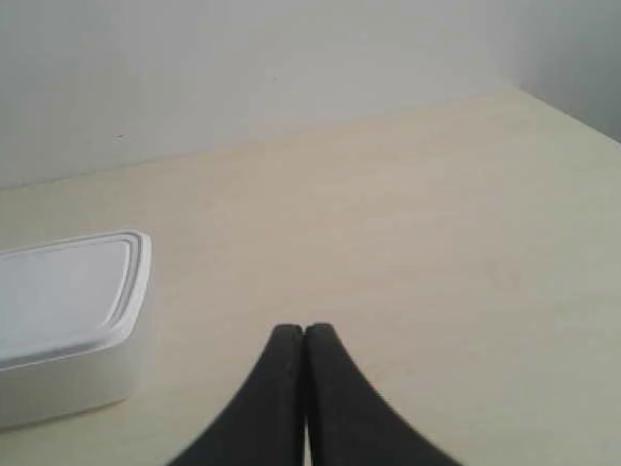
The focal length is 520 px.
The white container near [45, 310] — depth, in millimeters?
~348 mm
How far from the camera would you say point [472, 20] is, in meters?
~0.686 m
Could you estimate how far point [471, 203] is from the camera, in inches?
~20.9 in
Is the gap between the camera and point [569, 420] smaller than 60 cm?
yes
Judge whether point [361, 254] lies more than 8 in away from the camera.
yes
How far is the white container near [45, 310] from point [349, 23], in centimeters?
~49.3 cm
